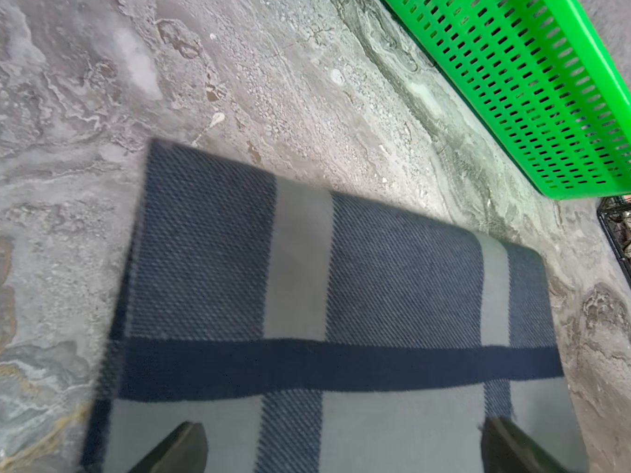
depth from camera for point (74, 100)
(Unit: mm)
147
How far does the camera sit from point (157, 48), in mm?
166
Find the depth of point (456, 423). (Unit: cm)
18.8
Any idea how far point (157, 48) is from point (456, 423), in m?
0.261
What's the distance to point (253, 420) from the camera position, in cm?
14.7
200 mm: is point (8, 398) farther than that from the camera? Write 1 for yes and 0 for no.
0
